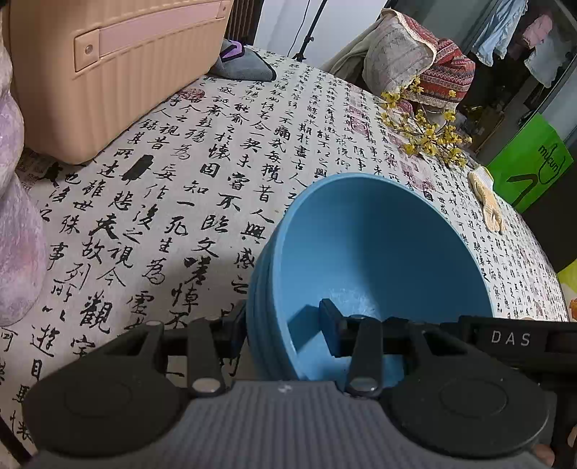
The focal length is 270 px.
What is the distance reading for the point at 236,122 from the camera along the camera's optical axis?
1.036 feet

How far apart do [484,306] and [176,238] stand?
0.760 ft

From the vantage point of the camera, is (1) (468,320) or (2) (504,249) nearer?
(1) (468,320)

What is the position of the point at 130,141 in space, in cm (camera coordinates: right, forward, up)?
(-16.7, 24.2, 10.5)

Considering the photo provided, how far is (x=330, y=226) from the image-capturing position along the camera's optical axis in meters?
0.17

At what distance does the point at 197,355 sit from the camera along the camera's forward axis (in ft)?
0.24

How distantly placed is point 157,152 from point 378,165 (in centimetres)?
29.9

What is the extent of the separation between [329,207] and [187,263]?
11.3 centimetres

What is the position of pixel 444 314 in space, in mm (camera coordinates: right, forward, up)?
(109, 159, -51)

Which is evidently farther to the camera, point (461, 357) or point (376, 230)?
point (376, 230)

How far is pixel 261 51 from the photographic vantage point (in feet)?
1.66

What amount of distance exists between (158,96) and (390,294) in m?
0.31

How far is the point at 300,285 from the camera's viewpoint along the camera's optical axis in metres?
0.16

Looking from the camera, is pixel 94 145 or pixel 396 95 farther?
pixel 396 95

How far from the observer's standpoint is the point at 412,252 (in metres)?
0.17

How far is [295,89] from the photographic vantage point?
1.403 ft

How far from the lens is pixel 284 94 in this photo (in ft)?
1.32

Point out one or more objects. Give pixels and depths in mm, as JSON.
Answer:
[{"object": "nested blue bowls", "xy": [378, 252], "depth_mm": 183}]
